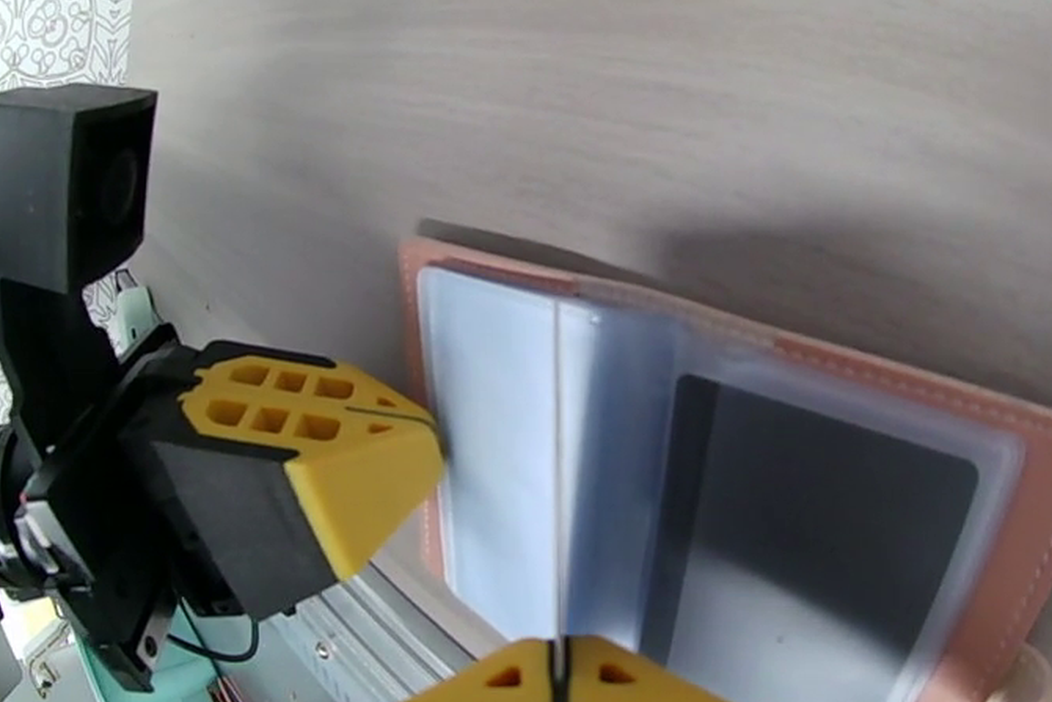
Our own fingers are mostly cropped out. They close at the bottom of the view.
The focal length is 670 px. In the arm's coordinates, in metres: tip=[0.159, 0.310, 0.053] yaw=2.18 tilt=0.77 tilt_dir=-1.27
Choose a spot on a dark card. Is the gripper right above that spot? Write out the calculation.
Dark card: at (826, 531)
Where the gripper would land: (721, 563)
Offset right in the picture ≈ 0.019 m
Offset up in the picture ≈ 0.013 m
Picture right, in the arm's axes = (cos(yaw), sin(yaw)) = (cos(2.18), sin(2.18)) = (-0.572, 0.820)
Picture up, in the arm's axes = (-sin(yaw), cos(yaw)) = (-0.820, -0.572)
Move = offset right · picture right + offset up · picture up = 0.019 · (-0.572, 0.820) + 0.013 · (-0.820, -0.572) = (-0.022, 0.008) m
Target = tip + move = (0.159, 0.310) + (-0.022, 0.008) = (0.137, 0.318) m
Length of the move = √((-0.022)² + 0.008²) = 0.023 m
Lined up (within 0.02 m)? 0.023 ≥ 0.02, so no
